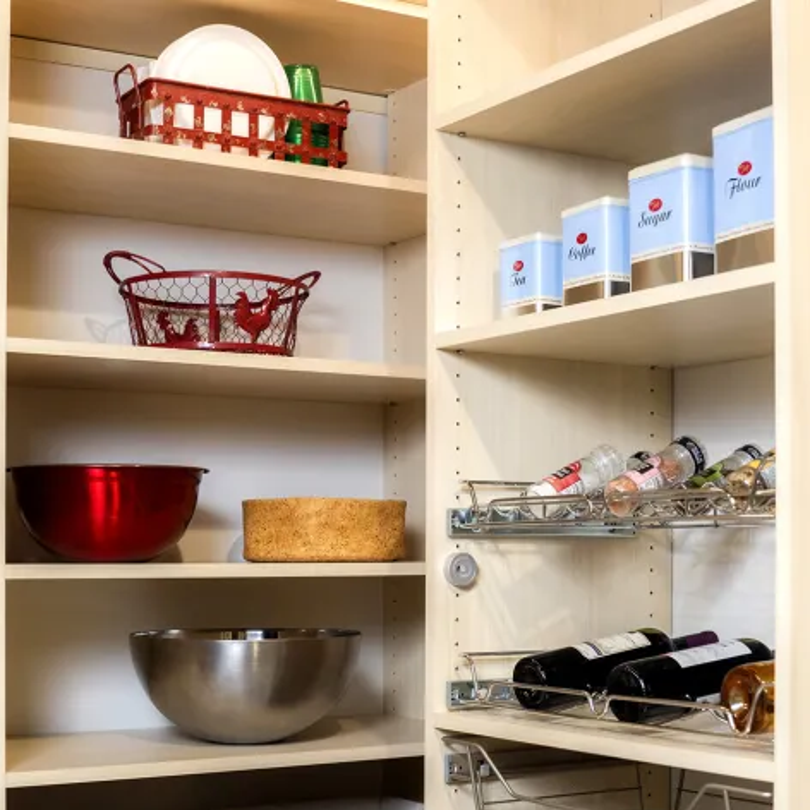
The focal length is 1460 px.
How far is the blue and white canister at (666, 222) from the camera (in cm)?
159.6
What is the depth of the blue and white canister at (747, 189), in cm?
150.1
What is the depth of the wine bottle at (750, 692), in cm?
160.3
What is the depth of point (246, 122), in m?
1.977
